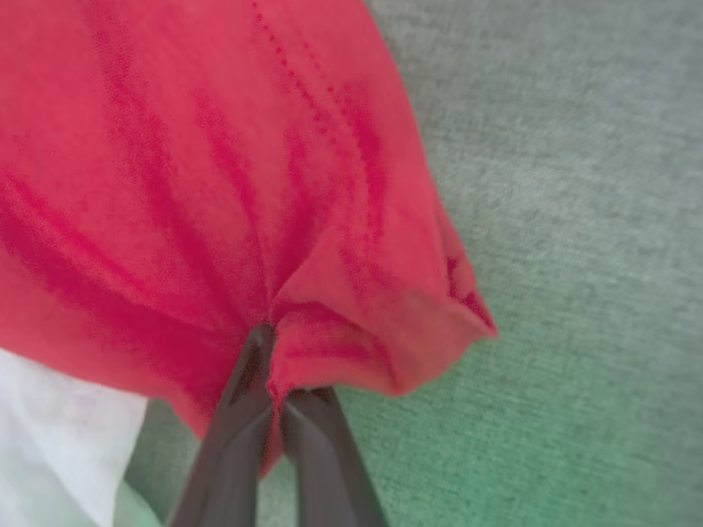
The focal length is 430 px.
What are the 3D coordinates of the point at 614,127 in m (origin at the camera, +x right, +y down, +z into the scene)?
(0.047, -0.025, 0.086)

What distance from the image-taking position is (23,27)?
8.3 centimetres

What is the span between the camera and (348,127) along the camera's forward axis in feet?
0.267

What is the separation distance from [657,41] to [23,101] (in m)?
0.127

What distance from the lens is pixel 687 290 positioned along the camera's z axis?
0.293 ft

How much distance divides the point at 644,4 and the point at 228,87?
76mm

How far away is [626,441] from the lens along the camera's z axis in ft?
0.308

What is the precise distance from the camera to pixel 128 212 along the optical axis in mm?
87

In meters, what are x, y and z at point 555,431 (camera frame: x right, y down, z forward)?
(0.040, 0.033, 0.095)

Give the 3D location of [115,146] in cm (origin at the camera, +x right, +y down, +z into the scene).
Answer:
(-5.1, -2.5, 8.6)

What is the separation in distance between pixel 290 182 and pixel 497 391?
0.059 meters

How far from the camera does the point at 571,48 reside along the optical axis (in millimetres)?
84

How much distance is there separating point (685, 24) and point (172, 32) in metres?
0.094

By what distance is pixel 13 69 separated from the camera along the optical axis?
84 millimetres

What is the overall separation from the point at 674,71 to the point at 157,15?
0.318 feet

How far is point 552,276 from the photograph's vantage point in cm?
9.0

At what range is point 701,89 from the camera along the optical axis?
3.33 inches
